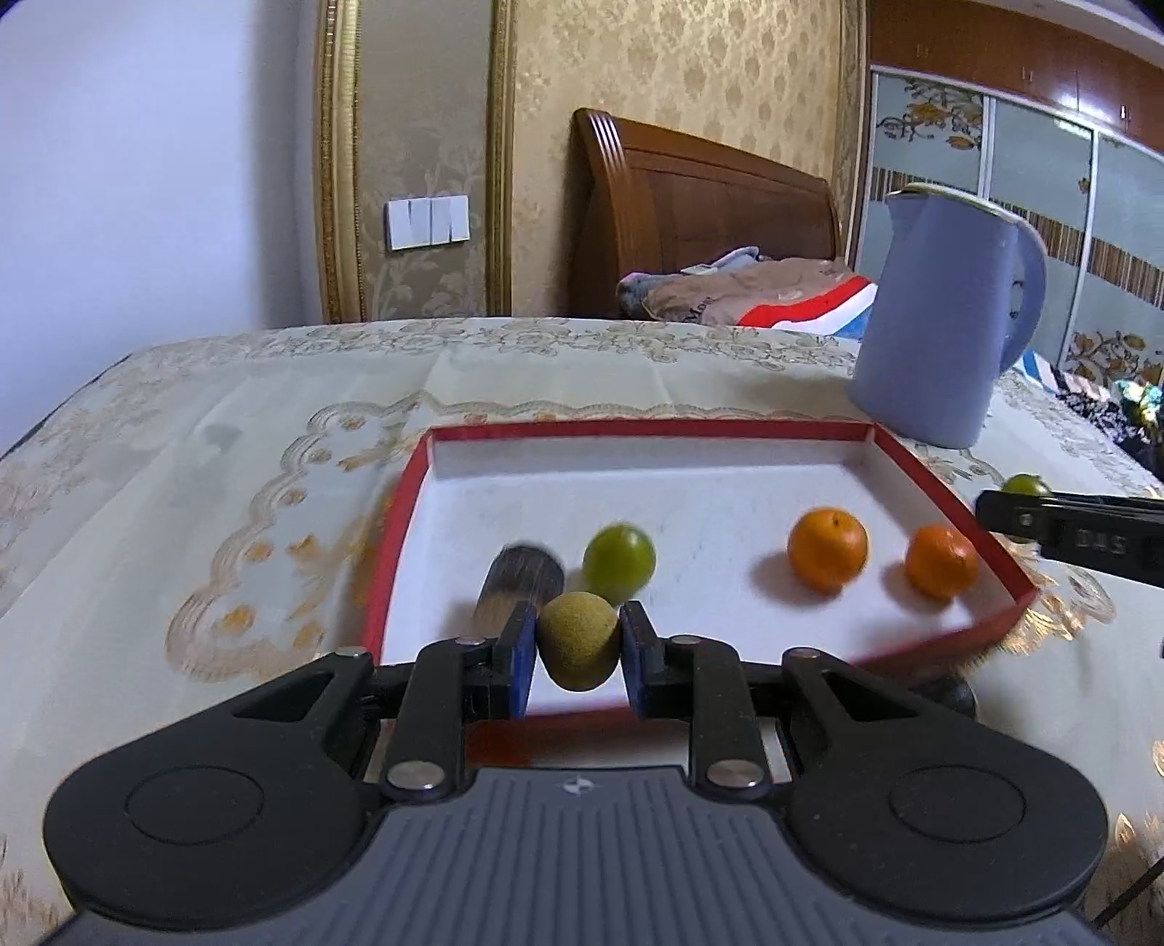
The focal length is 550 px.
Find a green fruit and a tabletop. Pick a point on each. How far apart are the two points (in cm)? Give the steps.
Green fruit: at (619, 562), depth ≈ 23.8 cm
Tabletop: at (219, 437), depth ≈ 36.6 cm
Offset in the image plane ≈ 31.1 cm
Depth offset = 36.6 - 23.8 = 12.8 cm
Total distance = √(offset in the image plane² + depth offset²) = √(31.1² + 12.8²) = 33.6 cm
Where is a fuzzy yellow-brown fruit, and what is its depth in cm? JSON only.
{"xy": [580, 641], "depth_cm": 13.2}
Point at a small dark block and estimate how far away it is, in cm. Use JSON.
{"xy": [521, 583], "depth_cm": 21.1}
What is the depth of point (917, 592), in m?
0.26
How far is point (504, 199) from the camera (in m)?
0.97
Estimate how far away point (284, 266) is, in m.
0.79
